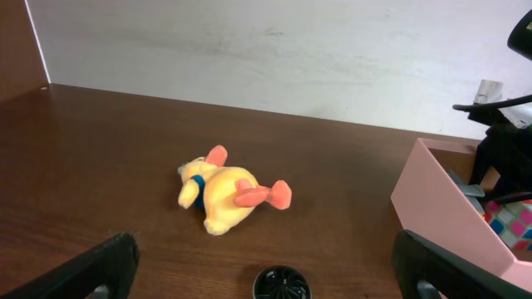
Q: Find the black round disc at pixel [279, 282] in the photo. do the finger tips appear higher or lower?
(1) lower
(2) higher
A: 2
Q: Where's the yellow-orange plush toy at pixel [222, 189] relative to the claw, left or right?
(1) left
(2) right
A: 1
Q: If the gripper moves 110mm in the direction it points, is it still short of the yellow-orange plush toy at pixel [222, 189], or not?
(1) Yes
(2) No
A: 1
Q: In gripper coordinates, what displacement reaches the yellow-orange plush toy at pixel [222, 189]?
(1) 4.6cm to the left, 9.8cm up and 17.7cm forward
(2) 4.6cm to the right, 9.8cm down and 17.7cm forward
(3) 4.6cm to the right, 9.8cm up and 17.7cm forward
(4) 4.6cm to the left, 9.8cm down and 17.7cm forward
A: 4
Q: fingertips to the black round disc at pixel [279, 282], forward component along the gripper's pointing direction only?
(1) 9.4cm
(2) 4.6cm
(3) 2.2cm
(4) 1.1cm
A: 1
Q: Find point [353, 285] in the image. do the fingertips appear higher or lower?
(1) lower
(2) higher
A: 2
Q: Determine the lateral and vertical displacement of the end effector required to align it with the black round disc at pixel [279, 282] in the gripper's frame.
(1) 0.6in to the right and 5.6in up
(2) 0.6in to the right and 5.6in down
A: 2
